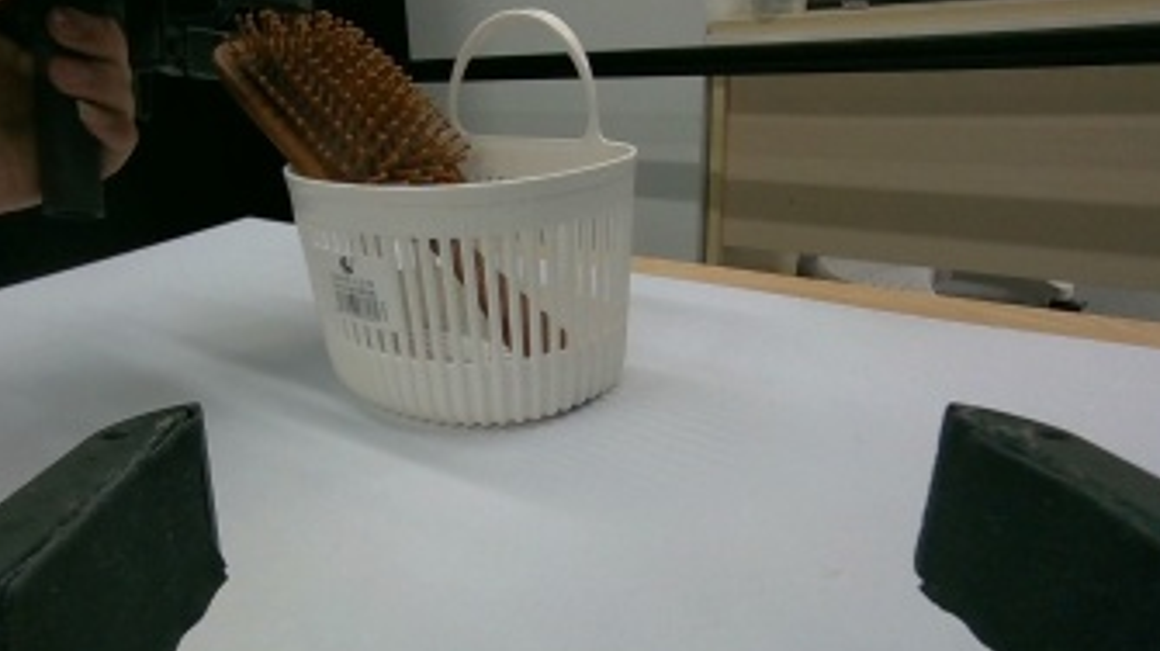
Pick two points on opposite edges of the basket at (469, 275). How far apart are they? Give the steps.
Actual span ≈ 13.6 cm
Edge pixels: (310, 267), (633, 187)
Span in the image = sqrt((633 - 310)^2 + (267 - 187)^2) = 333 px
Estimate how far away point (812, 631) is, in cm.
20.0
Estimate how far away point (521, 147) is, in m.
0.370
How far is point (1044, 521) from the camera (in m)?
0.078
